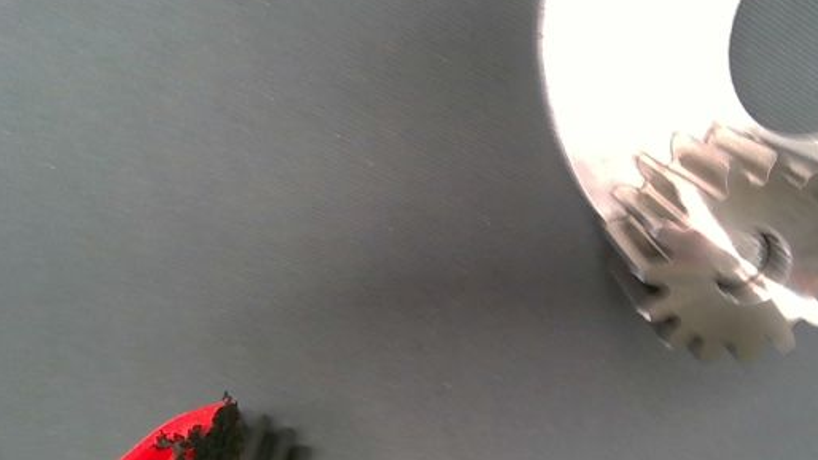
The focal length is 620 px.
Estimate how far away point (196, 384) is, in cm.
18.1
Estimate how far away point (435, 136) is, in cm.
15.8
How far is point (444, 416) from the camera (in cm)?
19.6
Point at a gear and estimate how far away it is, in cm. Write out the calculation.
Position in the image: (729, 236)
Opposite edges: (691, 348), (767, 145)
Apparent span = sqrt((767 - 691)^2 + (348 - 145)^2) = 217 px
Actual span ≈ 4.9 cm
Depth = focal length * actual span / apparent span = 620 * 4.9 / 217 = 14.0 cm
